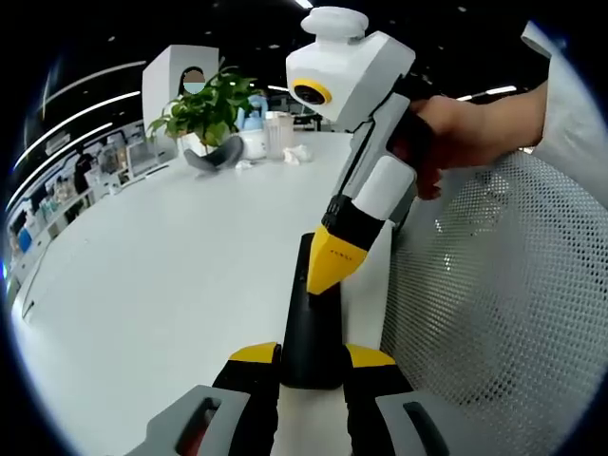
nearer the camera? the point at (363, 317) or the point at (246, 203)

Pretty sure it's the point at (363, 317).

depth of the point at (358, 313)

Around 14.9 cm.

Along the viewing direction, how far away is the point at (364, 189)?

The depth is 8.7 cm.

